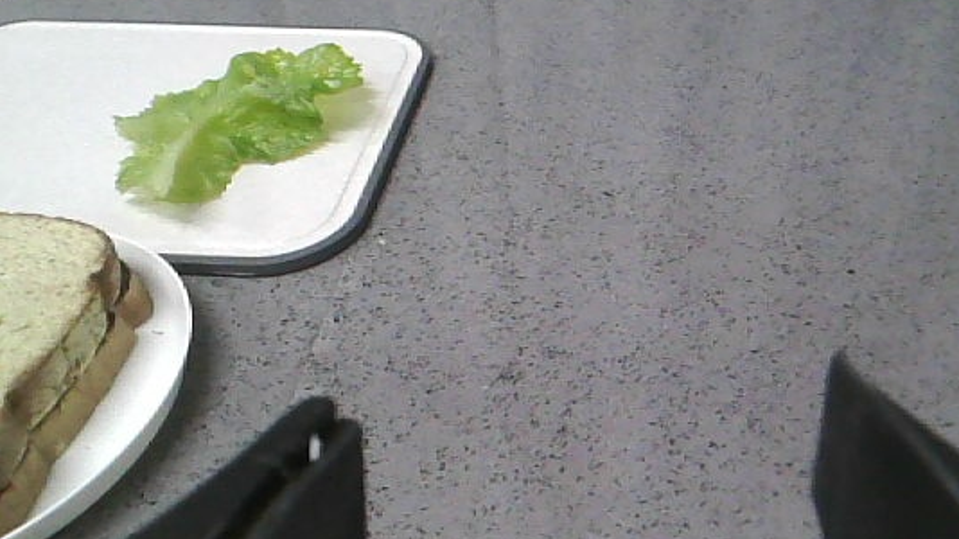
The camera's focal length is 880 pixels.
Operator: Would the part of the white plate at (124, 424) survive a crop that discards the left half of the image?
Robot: no
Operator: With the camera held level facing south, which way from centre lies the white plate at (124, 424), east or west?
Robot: east
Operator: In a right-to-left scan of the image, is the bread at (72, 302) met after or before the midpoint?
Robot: after
